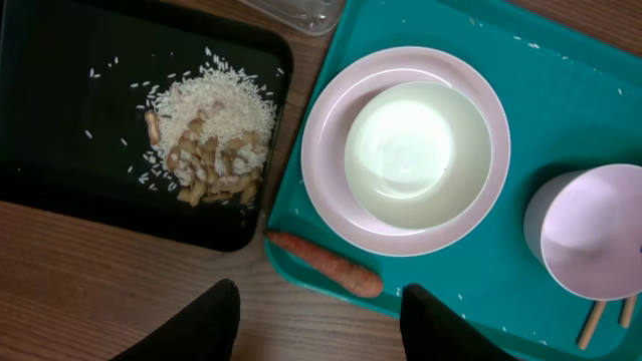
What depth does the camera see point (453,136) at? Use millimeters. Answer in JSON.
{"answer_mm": 295}

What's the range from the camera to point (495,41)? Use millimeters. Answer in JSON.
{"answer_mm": 294}

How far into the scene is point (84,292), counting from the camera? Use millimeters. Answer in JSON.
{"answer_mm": 325}

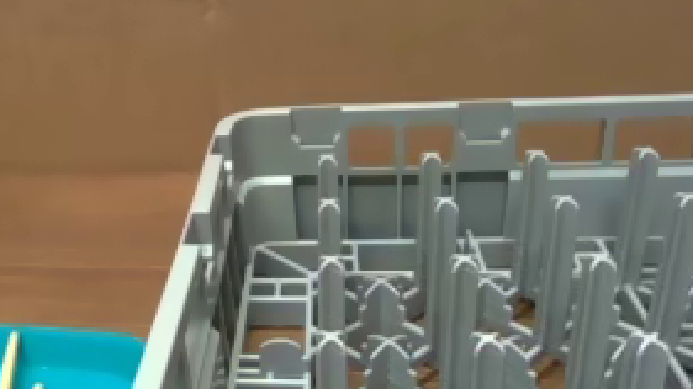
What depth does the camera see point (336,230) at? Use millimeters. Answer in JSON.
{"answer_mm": 447}

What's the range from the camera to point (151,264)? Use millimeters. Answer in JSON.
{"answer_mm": 510}

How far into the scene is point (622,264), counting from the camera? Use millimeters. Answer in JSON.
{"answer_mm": 458}

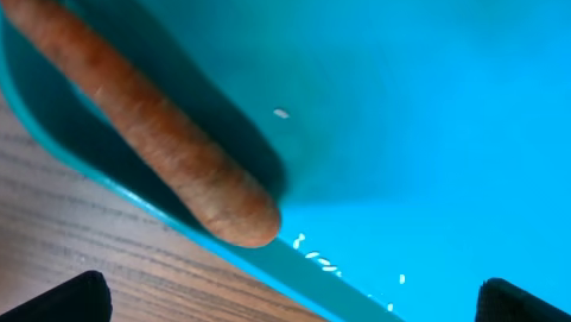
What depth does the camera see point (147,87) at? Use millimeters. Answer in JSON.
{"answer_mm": 126}

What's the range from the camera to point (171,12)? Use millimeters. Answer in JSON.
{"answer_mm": 132}

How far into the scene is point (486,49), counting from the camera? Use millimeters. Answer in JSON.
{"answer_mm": 150}

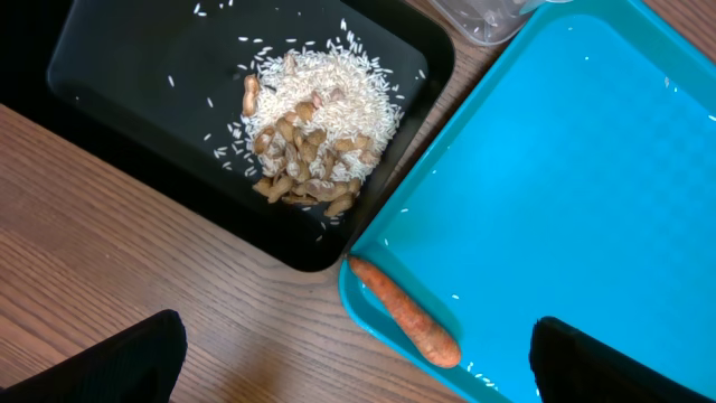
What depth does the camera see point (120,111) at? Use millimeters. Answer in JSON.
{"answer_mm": 273}

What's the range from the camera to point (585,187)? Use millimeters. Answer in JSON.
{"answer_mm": 277}

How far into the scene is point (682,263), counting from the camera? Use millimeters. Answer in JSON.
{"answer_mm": 288}

